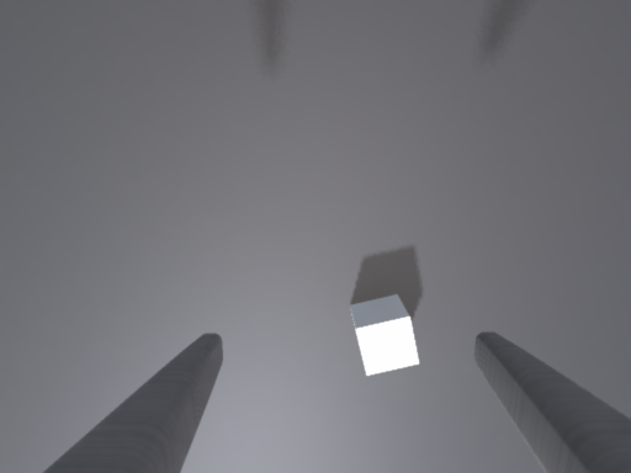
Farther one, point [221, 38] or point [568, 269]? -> Point [568, 269].
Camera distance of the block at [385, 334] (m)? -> Approximately 0.201 m.
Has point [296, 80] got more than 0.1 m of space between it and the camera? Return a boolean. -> True
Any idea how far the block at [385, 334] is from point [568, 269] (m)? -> Approximately 0.114 m.
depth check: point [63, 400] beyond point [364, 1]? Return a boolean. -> True
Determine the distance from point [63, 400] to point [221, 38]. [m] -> Approximately 0.223 m.
